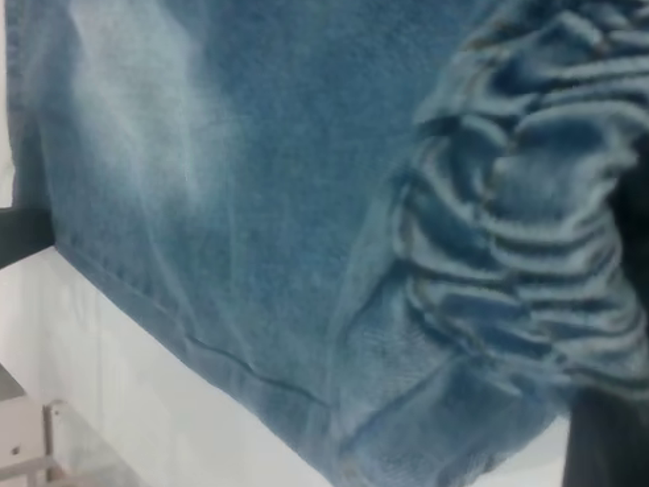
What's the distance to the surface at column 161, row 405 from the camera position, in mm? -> approximately 430 millimetres
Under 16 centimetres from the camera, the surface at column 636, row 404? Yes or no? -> yes
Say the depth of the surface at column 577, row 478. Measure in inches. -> approximately 4.8 inches
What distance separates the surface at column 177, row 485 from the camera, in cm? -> approximately 42.8 centimetres
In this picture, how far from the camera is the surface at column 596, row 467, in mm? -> approximately 107 millimetres
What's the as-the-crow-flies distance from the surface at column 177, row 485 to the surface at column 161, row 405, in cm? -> approximately 4.2 centimetres
